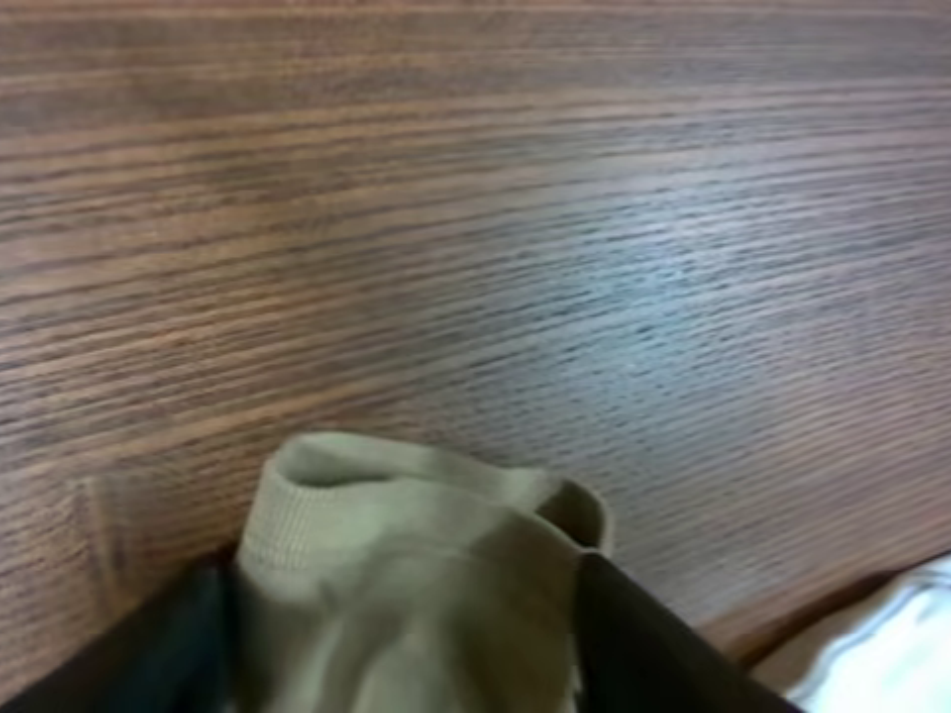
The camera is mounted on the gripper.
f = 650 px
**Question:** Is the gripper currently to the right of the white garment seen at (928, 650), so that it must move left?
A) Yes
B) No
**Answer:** B) No

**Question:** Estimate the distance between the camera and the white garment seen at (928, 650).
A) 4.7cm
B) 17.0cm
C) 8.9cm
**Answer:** B) 17.0cm

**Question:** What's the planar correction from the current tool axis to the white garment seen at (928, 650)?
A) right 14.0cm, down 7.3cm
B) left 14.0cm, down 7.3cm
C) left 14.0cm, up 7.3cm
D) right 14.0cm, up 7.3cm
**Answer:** A) right 14.0cm, down 7.3cm

